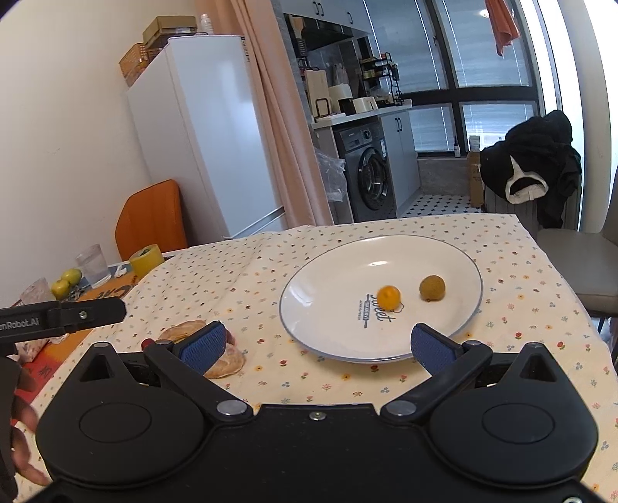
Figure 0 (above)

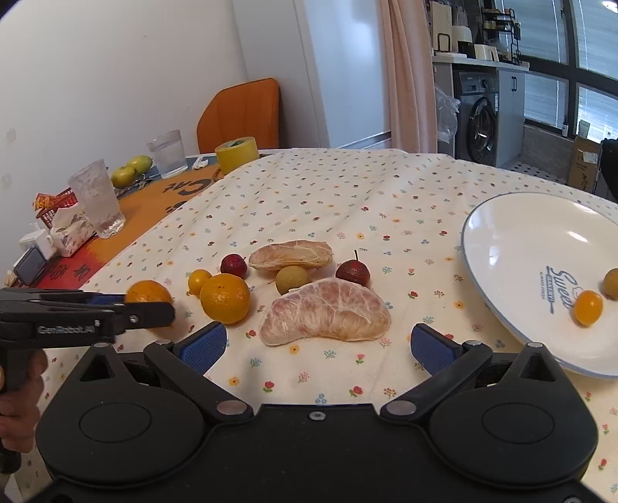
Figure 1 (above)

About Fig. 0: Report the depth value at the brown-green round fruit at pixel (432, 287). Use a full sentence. The estimated depth of the brown-green round fruit at pixel (432, 287) from the camera is 278mm.
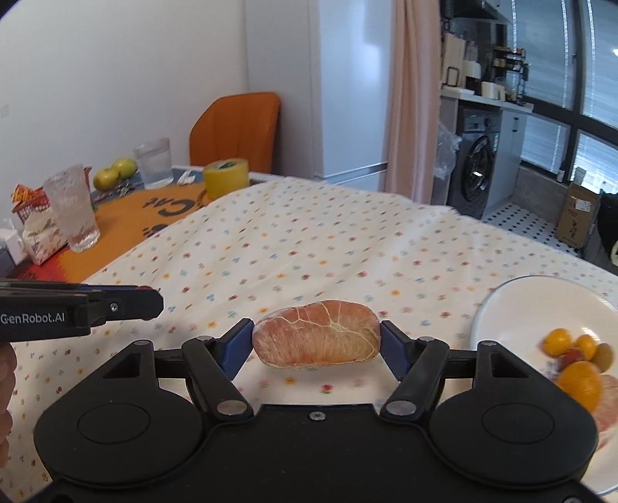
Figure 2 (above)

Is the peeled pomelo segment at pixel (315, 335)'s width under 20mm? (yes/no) No.
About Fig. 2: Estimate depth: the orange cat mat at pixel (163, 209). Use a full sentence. Along the camera's viewing axis, the orange cat mat at pixel (163, 209) is 449mm out.
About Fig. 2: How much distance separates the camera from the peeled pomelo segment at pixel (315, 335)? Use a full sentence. The distance between the lens and the peeled pomelo segment at pixel (315, 335) is 131mm.
